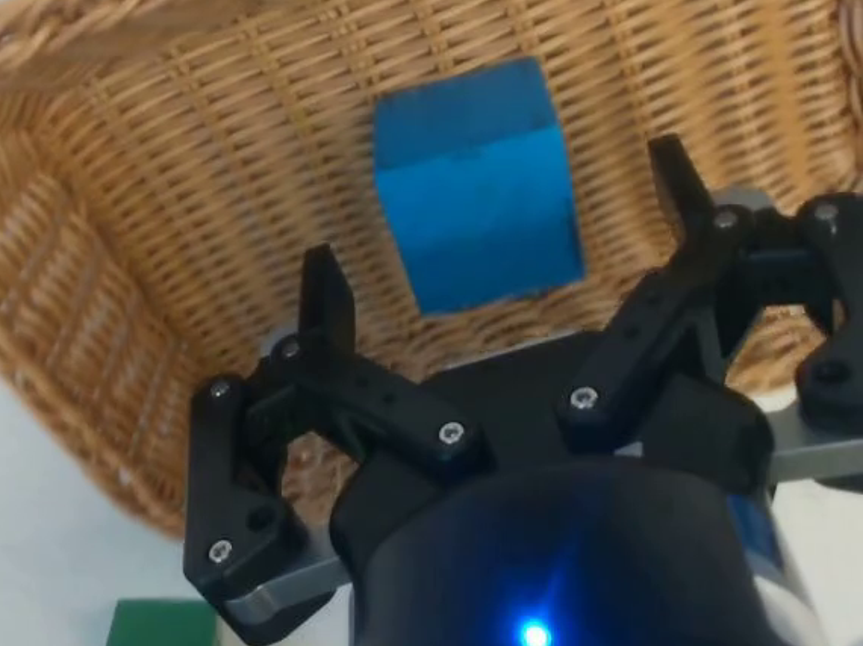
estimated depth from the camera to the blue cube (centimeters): 24.1
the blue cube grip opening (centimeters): 5.0
